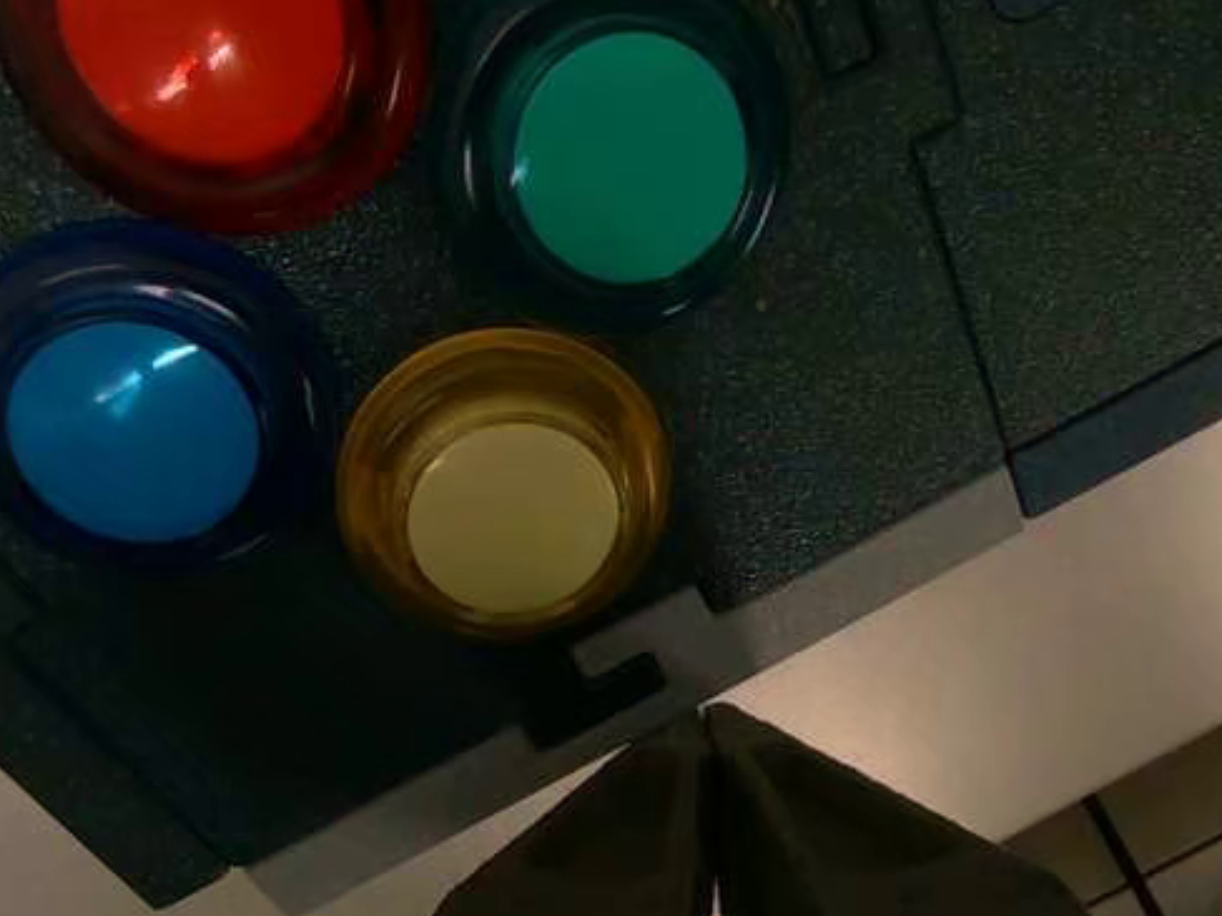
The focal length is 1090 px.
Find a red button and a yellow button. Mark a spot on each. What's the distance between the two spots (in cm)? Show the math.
Red button: pixel (204, 46), depth ~ 8.0 cm
Yellow button: pixel (513, 510), depth ~ 10.2 cm
Gap in the image plane ~ 3.9 cm
Depth gap = 10.2 - 8.0 = 2.2 cm
Total distance = sqrt(gap in the image plane**2 + depth gap**2) = sqrt(3.9**2 + 2.2**2) = 4.5 cm
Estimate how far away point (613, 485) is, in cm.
10.5
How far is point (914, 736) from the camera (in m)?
0.254
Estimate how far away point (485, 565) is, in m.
0.104
